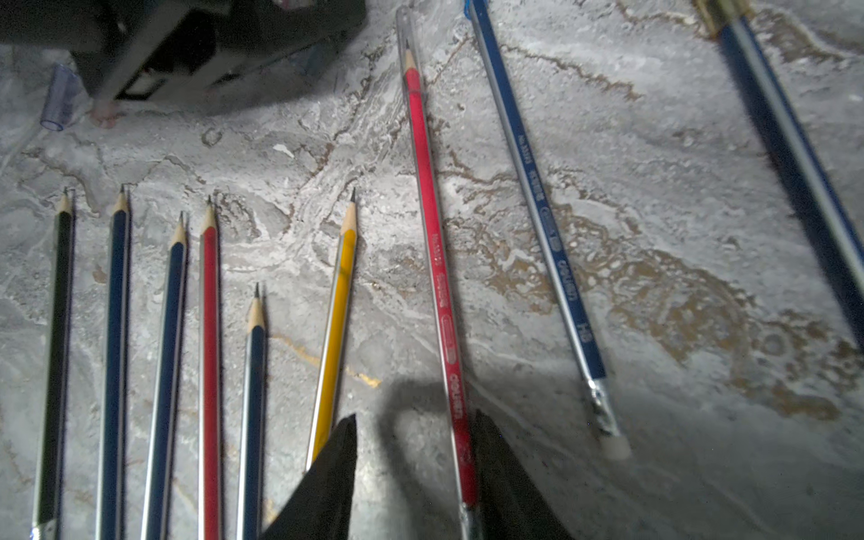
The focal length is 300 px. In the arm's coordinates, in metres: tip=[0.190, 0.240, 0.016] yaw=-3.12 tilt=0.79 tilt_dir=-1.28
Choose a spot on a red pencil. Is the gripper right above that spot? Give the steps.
Red pencil: at (430, 243)
Spot straight below the gripper: (428, 429)
Gap right in the picture ~ 0.002 m
Gap up in the picture ~ 0.061 m
Picture right, in the arm's axes = (cos(yaw), sin(yaw)) = (cos(-3.12), sin(-3.12)) = (-1.000, -0.022)
Picture up, in the arm's axes = (-sin(yaw), cos(yaw)) = (0.022, -1.000)
Move = gap right * picture right + gap up * picture up = 0.002 * (-1.000, -0.022) + 0.061 * (0.022, -1.000) = (-0.001, -0.061) m
Target = tip + move = (0.190, 0.240) + (-0.001, -0.061) = (0.189, 0.179) m
Distance to move = sqrt((-0.001)**2 + (-0.061)**2) = 0.061 m
Lined up (within 0.02 m)? 0.061 >= 0.02, so no
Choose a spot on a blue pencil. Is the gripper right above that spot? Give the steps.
Blue pencil: at (547, 224)
Spot straight below the gripper: (428, 429)
Gap right in the picture ~ 0.043 m
Gap up in the picture ~ 0.063 m
Picture right, in the arm's axes = (cos(yaw), sin(yaw)) = (cos(-3.12), sin(-3.12)) = (-1.000, -0.022)
Picture up, in the arm's axes = (-sin(yaw), cos(yaw)) = (0.022, -1.000)
Move = gap right * picture right + gap up * picture up = 0.043 * (-1.000, -0.022) + 0.063 * (0.022, -1.000) = (-0.042, -0.064) m
Target = tip + move = (0.190, 0.240) + (-0.042, -0.064) = (0.148, 0.176) m
Distance to move = sqrt((-0.042)**2 + (-0.064)**2) = 0.077 m
Lined up (within 0.02 m)? 0.077 >= 0.02, so no
